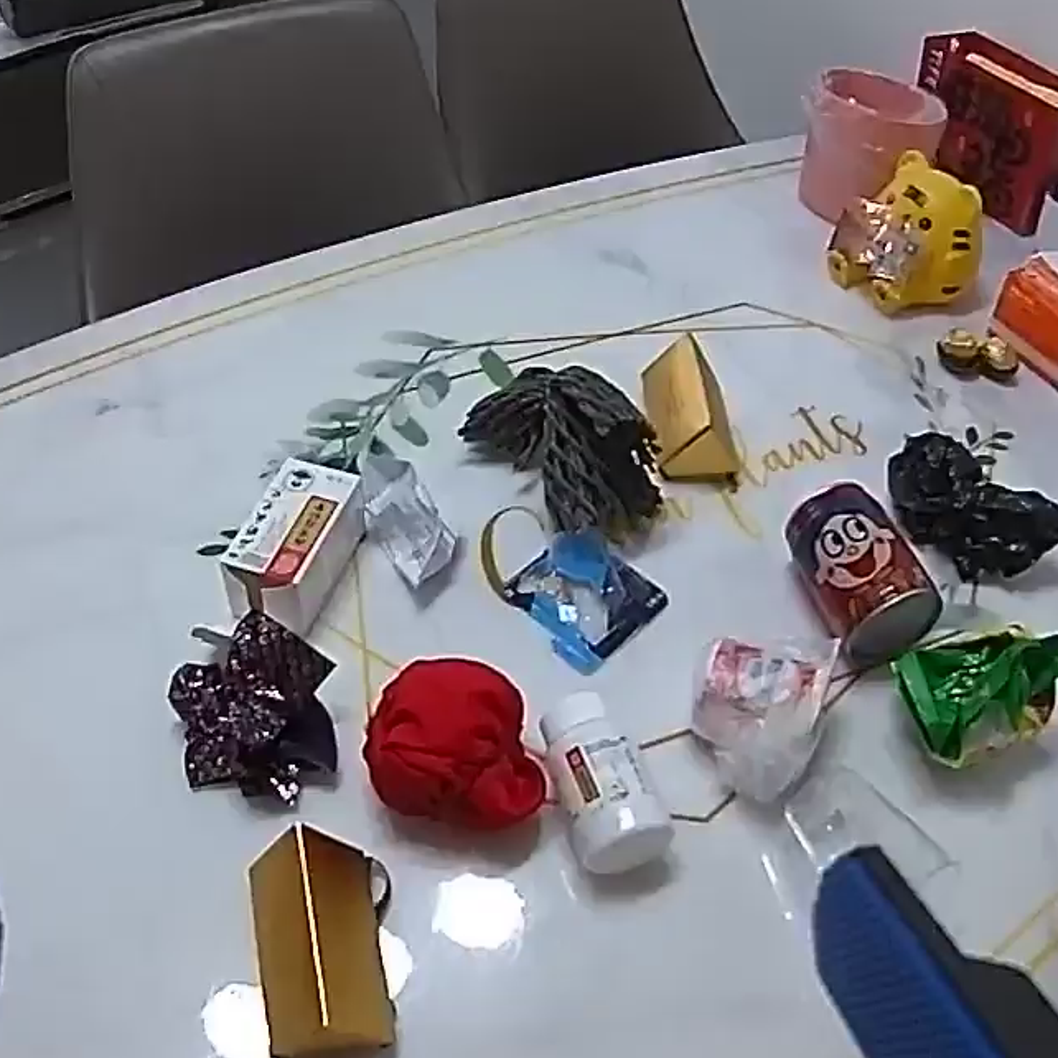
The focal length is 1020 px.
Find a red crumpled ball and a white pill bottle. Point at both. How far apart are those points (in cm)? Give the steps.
Red crumpled ball: pixel (454, 745), depth ≈ 44.3 cm
White pill bottle: pixel (615, 778), depth ≈ 44.1 cm
Gap across the image ≈ 7.4 cm
Depth gap = 44.3 - 44.1 = 0.2 cm
Total distance = sqrt(gap across the image^2 + depth gap^2) = sqrt(7.4^2 + 0.2^2) = 7.4 cm
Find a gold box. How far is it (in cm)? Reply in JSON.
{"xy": [322, 968], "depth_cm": 39.0}
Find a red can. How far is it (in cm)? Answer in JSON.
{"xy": [862, 572], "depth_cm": 50.0}
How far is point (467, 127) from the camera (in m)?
1.095
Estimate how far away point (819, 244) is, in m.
0.822
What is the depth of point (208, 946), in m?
0.441
